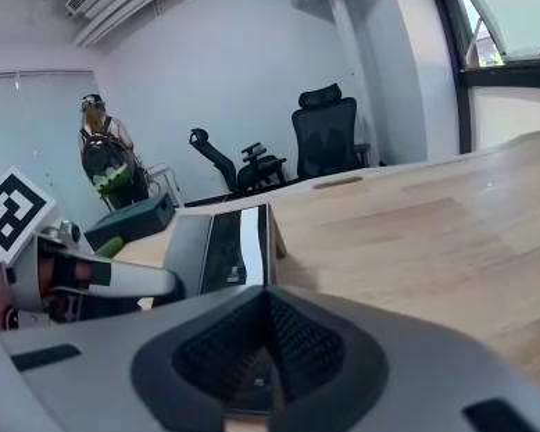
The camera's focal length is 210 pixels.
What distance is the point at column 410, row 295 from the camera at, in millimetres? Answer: 183 mm
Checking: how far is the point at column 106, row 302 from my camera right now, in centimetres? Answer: 15.6 cm
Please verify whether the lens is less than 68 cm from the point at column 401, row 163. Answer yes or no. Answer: No
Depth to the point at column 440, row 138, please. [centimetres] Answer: 101.3 cm
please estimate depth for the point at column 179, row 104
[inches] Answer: 85.5 in
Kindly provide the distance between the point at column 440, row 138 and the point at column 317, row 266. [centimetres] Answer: 133.3 cm
